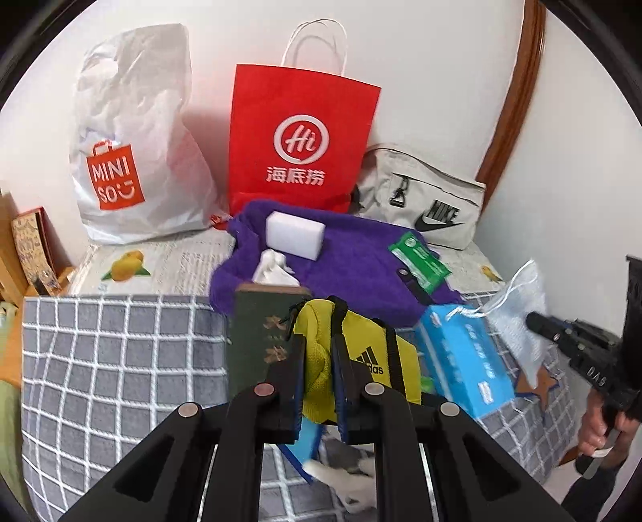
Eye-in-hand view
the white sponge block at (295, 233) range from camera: 35.0 cm.
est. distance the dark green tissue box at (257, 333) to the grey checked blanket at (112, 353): 18.3 cm.
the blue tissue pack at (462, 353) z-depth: 24.2 cm.
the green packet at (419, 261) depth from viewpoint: 40.9 cm.
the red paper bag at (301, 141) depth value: 34.6 cm.
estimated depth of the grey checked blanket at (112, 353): 19.9 cm.
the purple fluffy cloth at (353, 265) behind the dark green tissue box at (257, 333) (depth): 18.4 cm.
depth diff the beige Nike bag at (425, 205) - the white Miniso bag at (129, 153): 24.3 cm.
